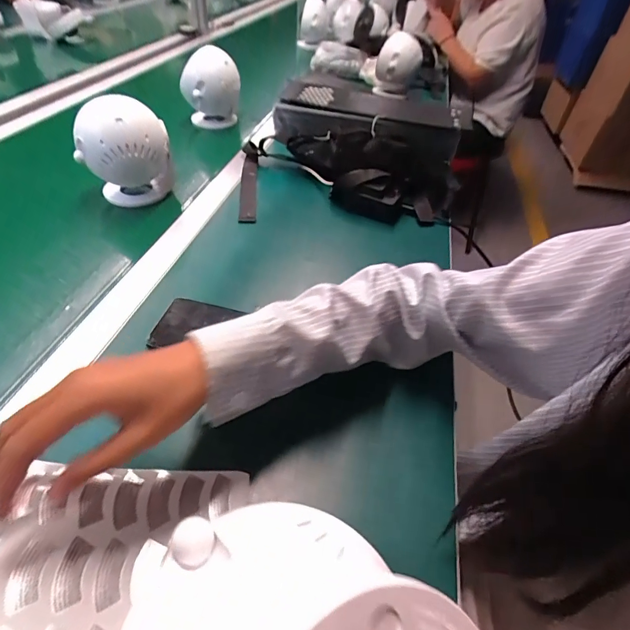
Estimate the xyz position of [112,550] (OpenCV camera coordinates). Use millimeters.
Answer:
(-129, 150, 249)

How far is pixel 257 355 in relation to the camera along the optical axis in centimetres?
27.2

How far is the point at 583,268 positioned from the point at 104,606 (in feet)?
1.15

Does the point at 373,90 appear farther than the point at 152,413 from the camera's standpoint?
Yes

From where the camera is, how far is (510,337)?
0.28 meters

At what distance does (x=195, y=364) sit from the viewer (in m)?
0.24

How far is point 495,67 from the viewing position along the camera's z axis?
4.163 feet

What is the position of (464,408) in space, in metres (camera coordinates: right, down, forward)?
(0.257, 0.161, 0.674)

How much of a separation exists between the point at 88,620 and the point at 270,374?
6.81 inches

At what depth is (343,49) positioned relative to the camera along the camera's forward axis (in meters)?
1.10

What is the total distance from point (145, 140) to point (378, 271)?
1.275 ft

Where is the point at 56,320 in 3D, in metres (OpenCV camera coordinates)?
(-0.275, 0.006, 0.418)

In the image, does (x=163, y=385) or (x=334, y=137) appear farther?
(x=334, y=137)

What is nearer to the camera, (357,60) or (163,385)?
(163,385)

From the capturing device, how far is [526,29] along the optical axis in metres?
1.25

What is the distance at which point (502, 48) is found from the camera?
120.5 cm

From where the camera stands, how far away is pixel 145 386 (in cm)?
22.8

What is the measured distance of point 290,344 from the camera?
29.2 cm

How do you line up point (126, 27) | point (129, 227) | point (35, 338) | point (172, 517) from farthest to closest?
point (126, 27) > point (129, 227) > point (35, 338) > point (172, 517)

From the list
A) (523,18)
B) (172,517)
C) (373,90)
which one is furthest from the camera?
(523,18)

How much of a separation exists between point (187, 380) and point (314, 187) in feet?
1.60

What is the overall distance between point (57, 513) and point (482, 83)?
5.119ft

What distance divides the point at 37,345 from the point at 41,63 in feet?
4.26
